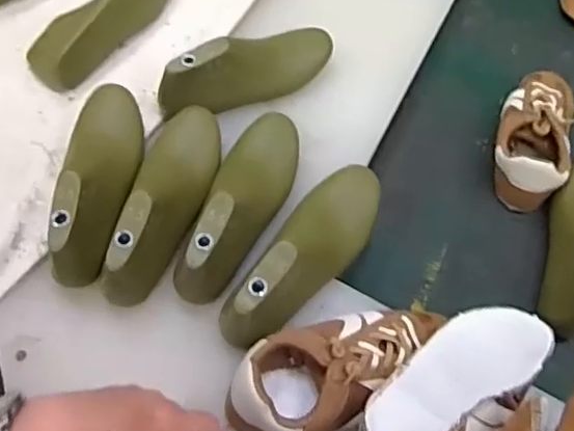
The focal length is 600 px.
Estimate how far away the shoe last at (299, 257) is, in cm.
58.1
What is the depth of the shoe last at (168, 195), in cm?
60.4
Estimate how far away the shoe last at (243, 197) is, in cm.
60.4
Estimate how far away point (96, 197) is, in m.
0.573
